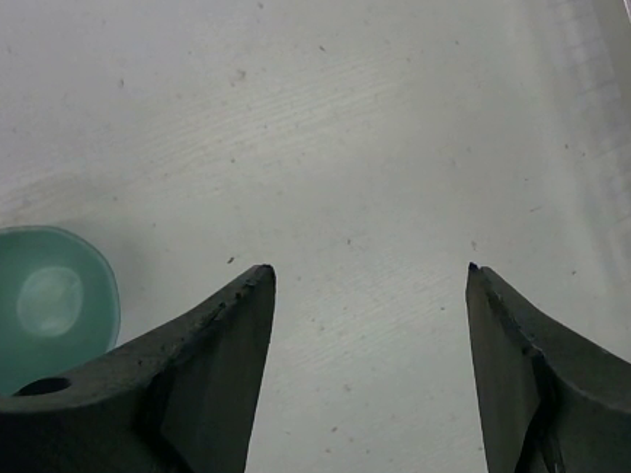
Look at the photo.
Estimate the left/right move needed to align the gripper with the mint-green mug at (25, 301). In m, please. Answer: left 0.211
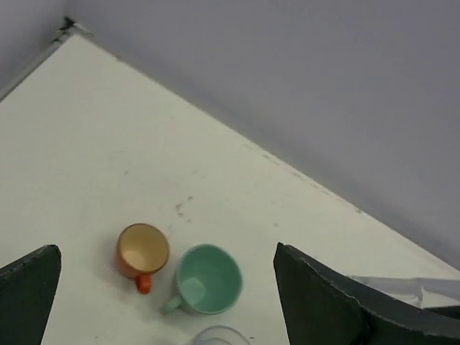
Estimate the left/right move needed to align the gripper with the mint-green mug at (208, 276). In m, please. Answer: right 0.043
